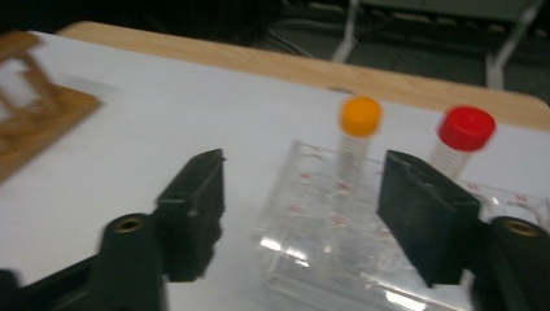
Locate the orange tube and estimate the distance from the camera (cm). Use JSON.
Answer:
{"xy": [356, 143], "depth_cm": 14.7}

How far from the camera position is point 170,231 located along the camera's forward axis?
0.221 feet

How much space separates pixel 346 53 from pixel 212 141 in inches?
56.43

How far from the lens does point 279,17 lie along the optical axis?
1940 millimetres

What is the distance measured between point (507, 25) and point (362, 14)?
835 mm

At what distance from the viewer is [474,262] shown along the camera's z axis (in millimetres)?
67

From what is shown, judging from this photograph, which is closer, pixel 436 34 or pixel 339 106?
pixel 339 106

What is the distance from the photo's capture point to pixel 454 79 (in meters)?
1.382

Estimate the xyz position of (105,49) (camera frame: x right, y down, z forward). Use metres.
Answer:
(-0.270, -0.168, 0.447)

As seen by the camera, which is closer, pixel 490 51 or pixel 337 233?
pixel 337 233

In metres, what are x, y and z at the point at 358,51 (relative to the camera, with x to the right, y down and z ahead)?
(0.479, -0.593, 1.602)

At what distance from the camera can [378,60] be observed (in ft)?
5.022

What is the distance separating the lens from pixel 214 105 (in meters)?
0.341

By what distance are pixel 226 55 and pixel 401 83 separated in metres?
0.271

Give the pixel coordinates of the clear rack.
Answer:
(324, 249)

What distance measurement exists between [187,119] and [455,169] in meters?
0.271

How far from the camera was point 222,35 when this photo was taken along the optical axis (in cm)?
155.2

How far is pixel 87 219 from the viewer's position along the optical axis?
0.797 ft

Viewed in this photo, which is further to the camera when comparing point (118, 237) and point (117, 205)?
point (117, 205)
